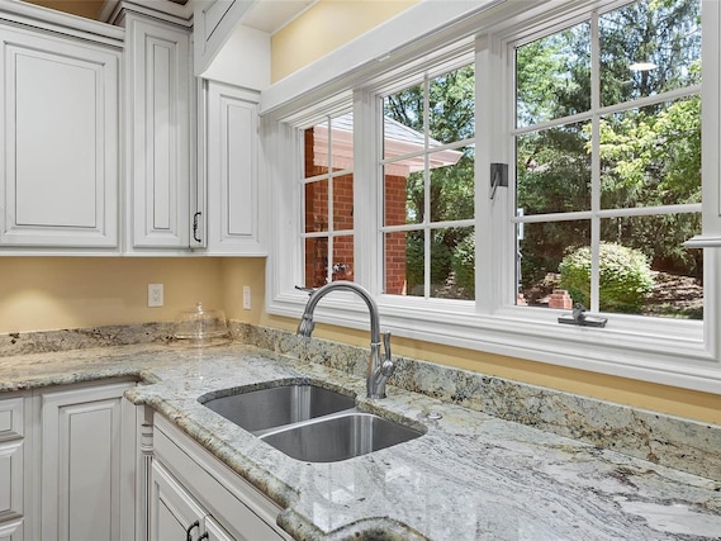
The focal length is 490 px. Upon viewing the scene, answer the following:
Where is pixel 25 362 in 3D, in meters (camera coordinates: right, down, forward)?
(-1.44, 0.40, 2.11)

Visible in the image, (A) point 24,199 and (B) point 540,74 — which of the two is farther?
(A) point 24,199

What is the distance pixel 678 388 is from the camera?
1081 mm

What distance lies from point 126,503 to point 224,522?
3.44 feet

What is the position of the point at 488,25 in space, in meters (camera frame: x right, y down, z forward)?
(0.37, -0.72, 1.46)

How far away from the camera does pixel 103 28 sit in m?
2.17

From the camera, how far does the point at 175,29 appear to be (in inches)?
92.6

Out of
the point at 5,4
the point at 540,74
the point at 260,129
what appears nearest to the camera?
the point at 540,74

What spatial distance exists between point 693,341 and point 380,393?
0.85 m

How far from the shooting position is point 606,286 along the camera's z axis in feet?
4.30

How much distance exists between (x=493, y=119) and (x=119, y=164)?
1.67m

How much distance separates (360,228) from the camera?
2.01 metres

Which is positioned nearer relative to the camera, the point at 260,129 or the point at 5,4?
the point at 5,4

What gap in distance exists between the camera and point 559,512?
89 cm

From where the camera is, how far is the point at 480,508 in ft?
2.95

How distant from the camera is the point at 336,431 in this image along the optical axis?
4.98 feet

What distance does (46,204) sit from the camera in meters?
2.05

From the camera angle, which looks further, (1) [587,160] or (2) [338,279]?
(2) [338,279]

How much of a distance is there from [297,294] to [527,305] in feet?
4.00

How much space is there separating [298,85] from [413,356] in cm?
131

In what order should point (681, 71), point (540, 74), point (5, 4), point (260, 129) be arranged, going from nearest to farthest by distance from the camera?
point (681, 71) → point (540, 74) → point (5, 4) → point (260, 129)

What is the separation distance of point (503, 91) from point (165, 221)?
163 cm

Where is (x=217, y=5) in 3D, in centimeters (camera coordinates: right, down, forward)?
(-62, -115, 214)
